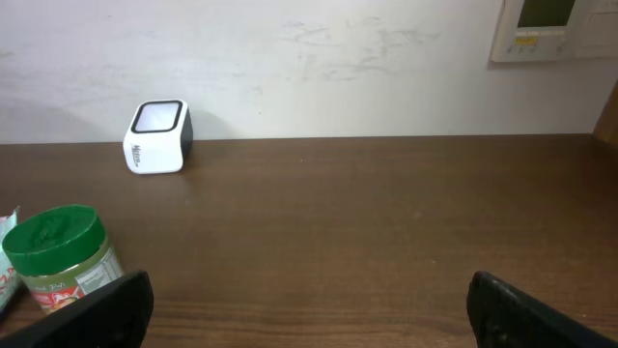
Camera distance of the point at 82,62? Report lengths in centimetres. Format: JSON
Answer: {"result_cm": 56.4}
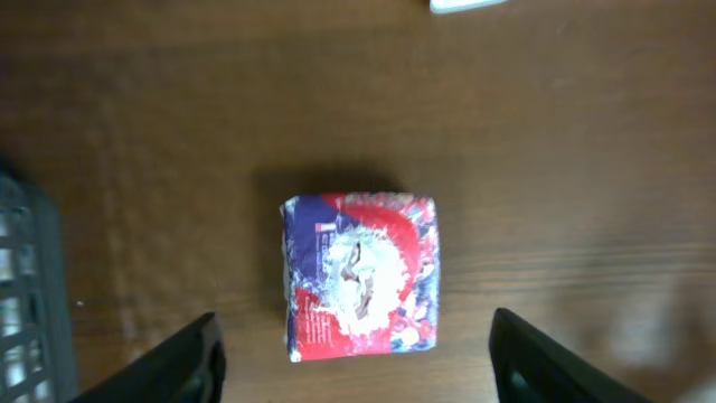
Camera distance of the point at 29,260? Report lengths in centimetres. Format: JSON
Answer: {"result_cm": 29.9}
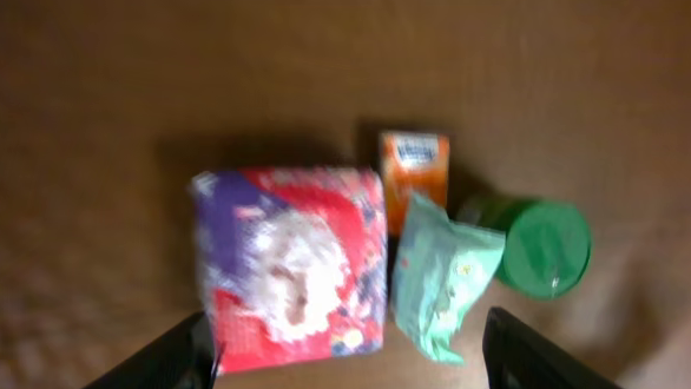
Camera distance of the point at 329,210? Report lengths in centimetres. Format: JSON
Answer: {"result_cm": 24.8}
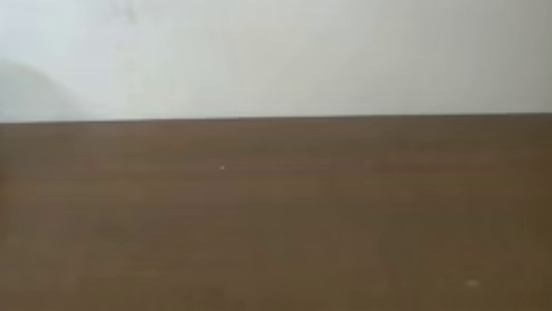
Camera distance of the point at 492,299? Report lengths in centimetres. Format: JSON
Answer: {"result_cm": 39.4}
